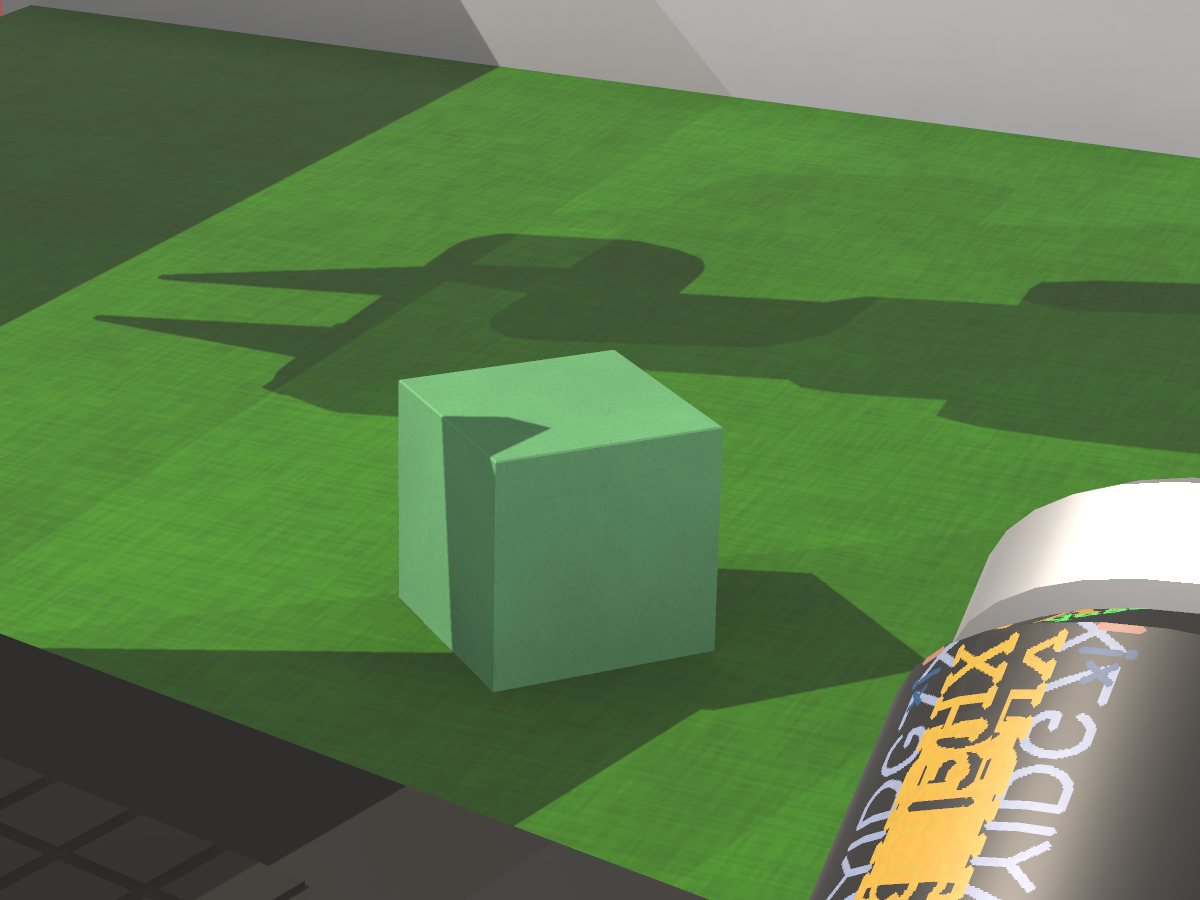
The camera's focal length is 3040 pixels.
Out of the surface at (x=392, y=351) and the cube at (x=558, y=517), closest to the camera is the cube at (x=558, y=517).
Depth-wise, of the surface at (x=1143, y=585) and the surface at (x=826, y=829), the nearer is the surface at (x=1143, y=585).
The nearer to the camera, of the surface at (x=913, y=5) and the surface at (x=964, y=598), is the surface at (x=964, y=598).
The distance separating the surface at (x=913, y=5) and the cube at (x=558, y=517) is roughly 422 mm.
